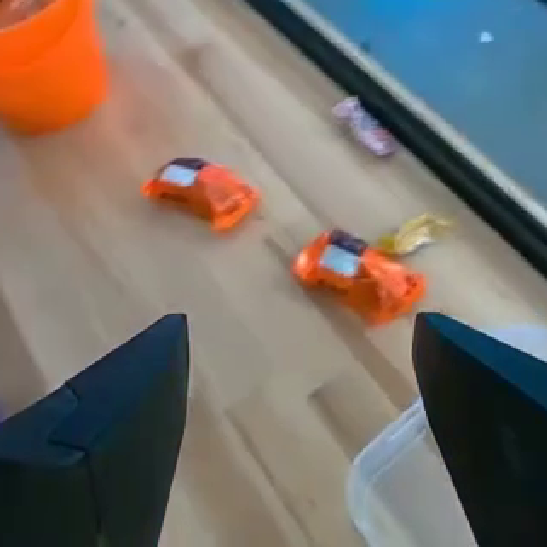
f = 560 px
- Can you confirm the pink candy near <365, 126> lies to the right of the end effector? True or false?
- True.
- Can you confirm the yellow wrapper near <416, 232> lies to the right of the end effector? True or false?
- True.
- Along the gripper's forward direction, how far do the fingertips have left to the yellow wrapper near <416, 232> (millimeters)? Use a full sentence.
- Measured along the approach axis, the fingertips are short of the yellow wrapper near <416, 232> by 278 millimeters.
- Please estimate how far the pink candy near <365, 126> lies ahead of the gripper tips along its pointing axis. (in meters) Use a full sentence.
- Along the tool axis, the pink candy near <365, 126> sits beyond the tool tip by 0.364 meters.
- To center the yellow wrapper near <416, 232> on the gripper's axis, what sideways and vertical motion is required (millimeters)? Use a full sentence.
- Aligning the claw with the yellow wrapper near <416, 232> in the gripper frame takes 99 millimeters to the right and 77 millimeters down.
